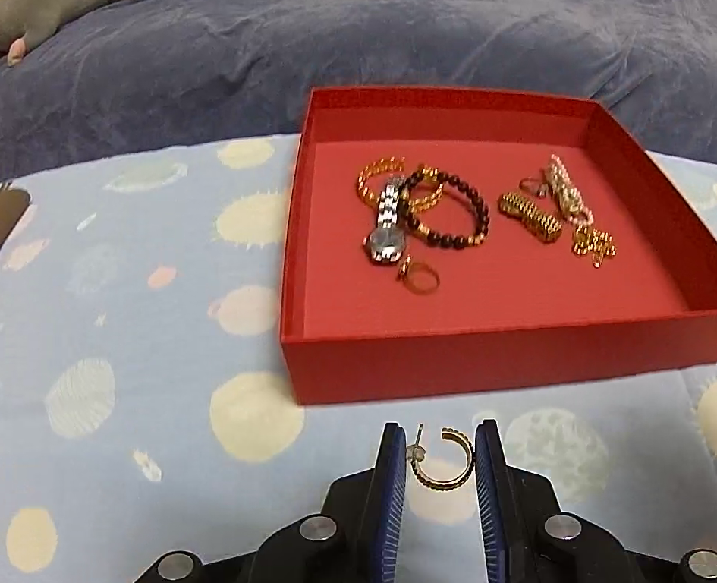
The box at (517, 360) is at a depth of 19.2 cm.
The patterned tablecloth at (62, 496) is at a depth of 17.7 cm.
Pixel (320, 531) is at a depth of 7.8 cm.
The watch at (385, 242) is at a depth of 27.4 cm.
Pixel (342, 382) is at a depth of 19.7 cm.
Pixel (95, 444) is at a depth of 19.6 cm.
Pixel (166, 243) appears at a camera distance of 29.2 cm.
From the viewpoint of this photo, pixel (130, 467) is 18.9 cm away.
